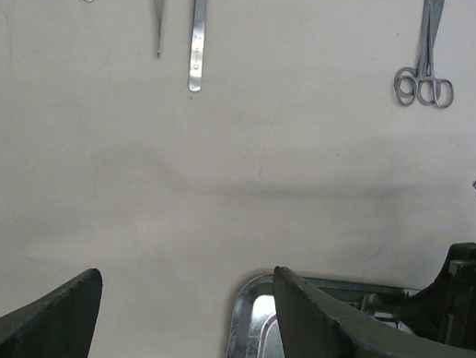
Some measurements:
### How far in front of the tool tip does the scissors at [419, 77] sit along the approach axis, ignoring sideways offset in centimetres? No need to be exact. Reply in plain English.
The axial distance from the jaws to the scissors at [419, 77] is 25 centimetres.

### For this image, determine the depth of the thin metal instrument at [198, 34]. Measure in centimetres. No need to be exact. Reply in plain English.
From the lens, the thin metal instrument at [198, 34] is about 30 centimetres away.

### In order to align with the scissors at [419, 77], should the arm translate left or right? Reply in plain English.
Relative to the gripper, the scissors at [419, 77] are on the right.

